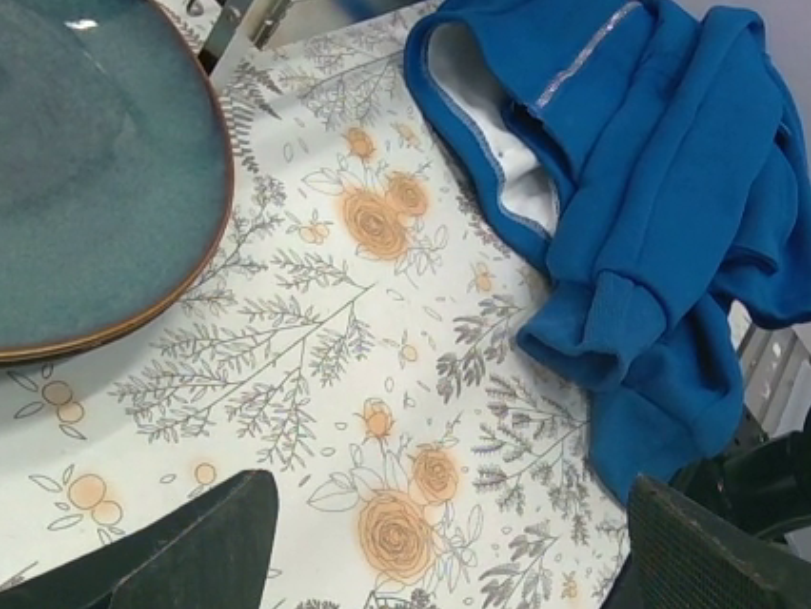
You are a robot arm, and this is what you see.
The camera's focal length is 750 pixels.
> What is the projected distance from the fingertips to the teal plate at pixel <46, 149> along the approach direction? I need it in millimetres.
about 163 mm
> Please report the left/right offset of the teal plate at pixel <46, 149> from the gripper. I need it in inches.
5.9 in to the left
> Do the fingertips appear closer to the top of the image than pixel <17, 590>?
yes
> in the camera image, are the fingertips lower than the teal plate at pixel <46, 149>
yes
